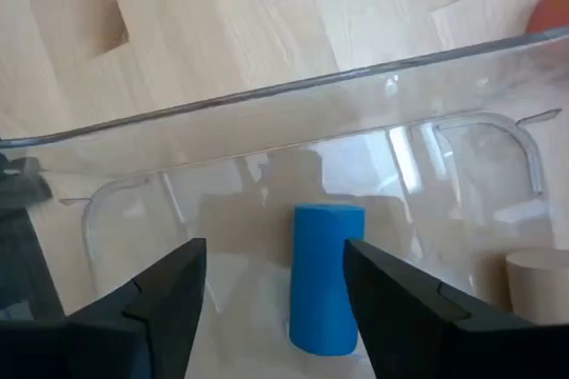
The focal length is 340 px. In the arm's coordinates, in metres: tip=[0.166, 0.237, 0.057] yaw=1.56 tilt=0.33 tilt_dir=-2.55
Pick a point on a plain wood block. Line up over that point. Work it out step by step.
Plain wood block: at (541, 284)
Spot straight below the gripper: (289, 217)
Offset right in the image: about 0.103 m
Offset up in the image: about -0.022 m
Image right, in the arm's axes = (cos(yaw), sin(yaw)) = (cos(1.56), sin(1.56)) = (0.011, 1.000)
Image up, in the arm's axes = (-sin(yaw), cos(yaw)) = (-1.000, 0.011)
Move = offset right * image right + offset up * image up = 0.103 * (0.011, 1.000) + (-0.022) * (-1.000, 0.011) = (0.023, 0.103) m
Goal = tip + move = (0.166, 0.237) + (0.023, 0.103) = (0.189, 0.340) m
Distance to move = sqrt(0.023^2 + 0.103^2) = 0.106 m
Lined up to begin with (within 0.02 m)? 0.106 >= 0.02, so no
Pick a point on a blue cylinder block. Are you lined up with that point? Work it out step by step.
Blue cylinder block: at (327, 276)
Spot straight below the gripper: (289, 217)
Offset right in the image: about 0.018 m
Offset up in the image: about -0.020 m
Image right, in the arm's axes = (cos(yaw), sin(yaw)) = (cos(1.56), sin(1.56)) = (0.011, 1.000)
Image up, in the arm's axes = (-sin(yaw), cos(yaw)) = (-1.000, 0.011)
Move = offset right * image right + offset up * image up = 0.018 * (0.011, 1.000) + (-0.020) * (-1.000, 0.011) = (0.020, 0.018) m
Goal = tip + move = (0.166, 0.237) + (0.020, 0.018) = (0.186, 0.255) m
Distance to move = sqrt(0.020^2 + 0.018^2) = 0.027 m
Lined up (within 0.02 m)? 0.027 >= 0.02, so no
